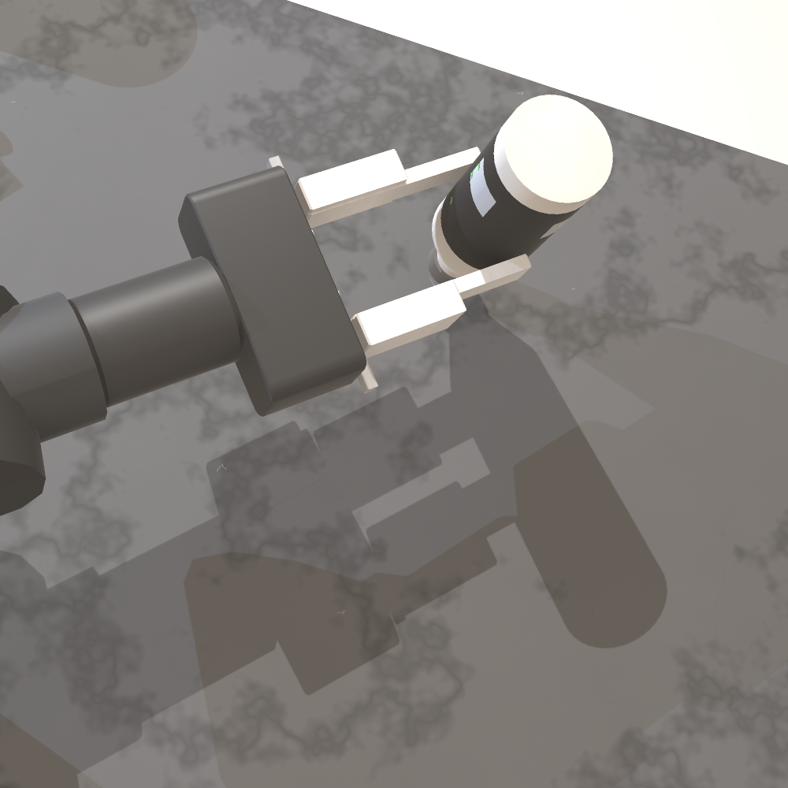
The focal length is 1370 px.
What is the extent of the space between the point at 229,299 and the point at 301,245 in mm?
49

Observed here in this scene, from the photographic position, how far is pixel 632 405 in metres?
0.822

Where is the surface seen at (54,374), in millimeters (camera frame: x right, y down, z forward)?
(-156, -9, 630)

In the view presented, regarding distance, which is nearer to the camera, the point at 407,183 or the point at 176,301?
the point at 176,301

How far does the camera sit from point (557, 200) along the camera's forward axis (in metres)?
0.658

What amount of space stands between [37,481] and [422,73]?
411 mm

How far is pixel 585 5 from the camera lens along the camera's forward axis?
2033mm

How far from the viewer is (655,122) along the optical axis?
0.906 meters

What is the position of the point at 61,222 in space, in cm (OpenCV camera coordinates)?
(-20.2, -10.4, 83.1)

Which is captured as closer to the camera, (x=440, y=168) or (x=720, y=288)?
(x=440, y=168)

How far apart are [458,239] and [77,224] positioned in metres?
0.246

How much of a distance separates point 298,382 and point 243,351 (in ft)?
0.121

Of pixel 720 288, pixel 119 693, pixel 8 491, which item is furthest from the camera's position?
pixel 720 288

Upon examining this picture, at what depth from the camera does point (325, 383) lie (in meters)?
0.679

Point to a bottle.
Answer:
(521, 187)

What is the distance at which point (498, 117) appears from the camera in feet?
2.936

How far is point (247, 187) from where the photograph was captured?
0.686m

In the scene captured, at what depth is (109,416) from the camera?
784 mm
